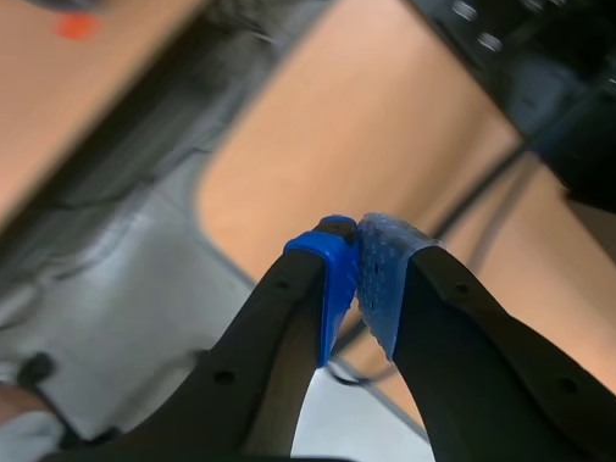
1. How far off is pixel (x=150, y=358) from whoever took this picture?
Approx. 119.3 centimeters
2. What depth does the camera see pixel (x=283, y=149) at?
Approx. 36.9 centimeters
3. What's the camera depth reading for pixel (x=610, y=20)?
Approx. 35.5 centimeters
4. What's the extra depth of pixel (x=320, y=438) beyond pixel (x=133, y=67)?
Approx. 93.8 centimeters
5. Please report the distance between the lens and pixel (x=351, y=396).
Approx. 126.6 centimeters
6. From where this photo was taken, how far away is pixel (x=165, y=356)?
Approx. 119.6 centimeters
